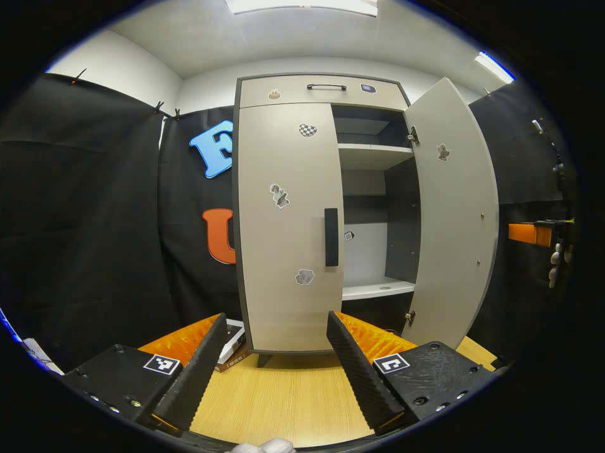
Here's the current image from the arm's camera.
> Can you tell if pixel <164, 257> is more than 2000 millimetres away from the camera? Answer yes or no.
no
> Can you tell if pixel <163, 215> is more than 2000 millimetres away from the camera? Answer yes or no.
no
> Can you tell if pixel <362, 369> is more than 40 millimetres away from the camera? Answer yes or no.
yes
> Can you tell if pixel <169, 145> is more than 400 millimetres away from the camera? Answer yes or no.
yes
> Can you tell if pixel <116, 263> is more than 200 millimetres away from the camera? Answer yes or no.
yes
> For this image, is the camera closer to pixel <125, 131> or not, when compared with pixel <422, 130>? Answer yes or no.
no
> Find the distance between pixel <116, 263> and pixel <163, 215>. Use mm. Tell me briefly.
Looks like 380 millimetres.
